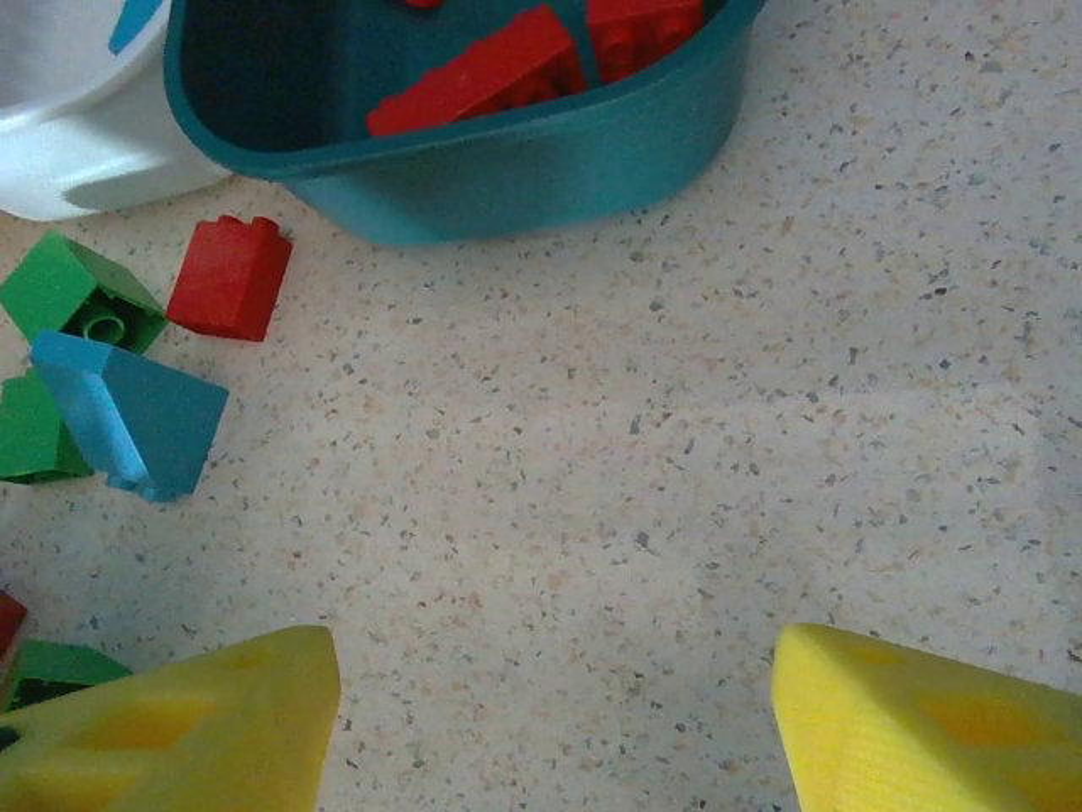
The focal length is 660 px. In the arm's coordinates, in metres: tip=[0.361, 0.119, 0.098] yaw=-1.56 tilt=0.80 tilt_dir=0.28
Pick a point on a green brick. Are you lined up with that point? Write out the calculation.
Green brick: pixel (65, 288)
Going straight down, the gripper lands at: (643, 641)
Gap right in the picture ≈ -0.187 m
Gap up in the picture ≈ 0.115 m
Picture right, in the arm's axes = (cos(yaw), sin(yaw)) = (cos(-1.56), sin(-1.56)) = (0.011, -1.000)
Picture up, in the arm's axes = (-sin(yaw), cos(yaw)) = (1.000, 0.011)
Move = gap right × picture right + gap up × picture up = -0.187 × (0.011, -1.000) + 0.115 × (1.000, 0.011) = (0.113, 0.188) m
New position = tip + move = (0.361, 0.119) + (0.113, 0.188) = (0.474, 0.307) m
Length of the move = √(0.113² + 0.188²) = 0.219 m
Lined up (within 0.02 m)? 0.219 ≥ 0.02, so no
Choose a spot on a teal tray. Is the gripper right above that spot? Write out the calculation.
Teal tray: pixel (276, 83)
Going straight down, the gripper lands at: (643, 641)
Gap right in the picture ≈ -0.104 m
Gap up in the picture ≈ 0.173 m
Picture right, in the arm's axes = (cos(yaw), sin(yaw)) = (cos(-1.56), sin(-1.56)) = (0.011, -1.000)
Picture up, in the arm's axes = (-sin(yaw), cos(yaw)) = (1.000, 0.011)
Move = gap right × picture right + gap up × picture up = -0.104 × (0.011, -1.000) + 0.173 × (1.000, 0.011) = (0.172, 0.106) m
New position = tip + move = (0.361, 0.119) + (0.172, 0.106) = (0.533, 0.225) m
Length of the move = √(0.172² + 0.106²) = 0.202 m
Lined up (within 0.02 m)? 0.202 ≥ 0.02, so no
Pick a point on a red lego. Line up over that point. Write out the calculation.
Red lego: pixel (227, 288)
Going straight down, the gripper lands at: (643, 641)
Gap right in the picture ≈ -0.133 m
Gap up in the picture ≈ 0.114 m
Picture right, in the arm's axes = (cos(yaw), sin(yaw)) = (cos(-1.56), sin(-1.56)) = (0.011, -1.000)
Picture up, in the arm's axes = (-sin(yaw), cos(yaw)) = (1.000, 0.011)
Move = gap right × picture right + gap up × picture up = -0.133 × (0.011, -1.000) + 0.114 × (1.000, 0.011) = (0.113, 0.134) m
New position = tip + move = (0.361, 0.119) + (0.113, 0.134) = (0.474, 0.253) m
Length of the move = √(0.113² + 0.134²) = 0.175 m
Lined up already (within 0.02 m)? 0.175 ≥ 0.02, so no
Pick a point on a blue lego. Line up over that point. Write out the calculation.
Blue lego: pixel (141, 418)
Going straight down, the gripper lands at: (643, 641)
Gap right in the picture ≈ -0.146 m
Gap up in the picture ≈ 0.066 m
Picture right, in the arm's axes = (cos(yaw), sin(yaw)) = (cos(-1.56), sin(-1.56)) = (0.011, -1.000)
Picture up, in the arm's axes = (-sin(yaw), cos(yaw)) = (1.000, 0.011)
Move = gap right × picture right + gap up × picture up = -0.146 × (0.011, -1.000) + 0.066 × (1.000, 0.011) = (0.064, 0.147) m
New position = tip + move = (0.361, 0.119) + (0.064, 0.147) = (0.425, 0.266) m
Length of the move = √(0.064² + 0.147²) = 0.160 m
Lined up already (within 0.02 m)? 0.160 ≥ 0.02, so no
